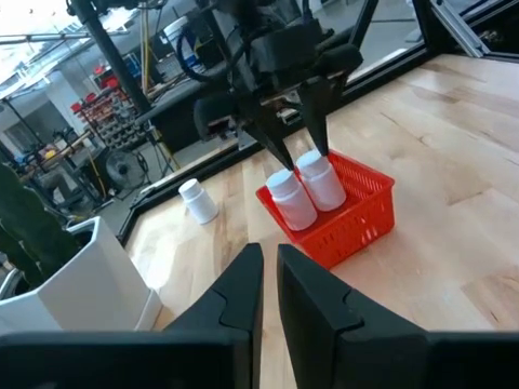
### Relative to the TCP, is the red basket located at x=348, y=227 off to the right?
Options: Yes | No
Yes

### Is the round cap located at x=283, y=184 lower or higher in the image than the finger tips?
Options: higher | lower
higher

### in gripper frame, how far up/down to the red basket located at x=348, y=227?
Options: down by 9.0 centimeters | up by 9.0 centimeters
down by 9.0 centimeters

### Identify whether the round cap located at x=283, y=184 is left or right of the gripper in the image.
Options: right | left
right

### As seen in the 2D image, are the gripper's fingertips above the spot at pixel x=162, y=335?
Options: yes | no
yes

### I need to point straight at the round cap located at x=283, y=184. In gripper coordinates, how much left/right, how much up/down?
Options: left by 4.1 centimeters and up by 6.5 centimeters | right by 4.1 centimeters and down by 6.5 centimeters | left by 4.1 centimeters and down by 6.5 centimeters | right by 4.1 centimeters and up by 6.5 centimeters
right by 4.1 centimeters and down by 6.5 centimeters

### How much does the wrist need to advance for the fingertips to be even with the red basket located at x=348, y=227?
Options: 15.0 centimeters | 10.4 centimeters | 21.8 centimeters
21.8 centimeters

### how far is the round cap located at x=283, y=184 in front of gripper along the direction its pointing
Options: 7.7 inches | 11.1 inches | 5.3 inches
11.1 inches

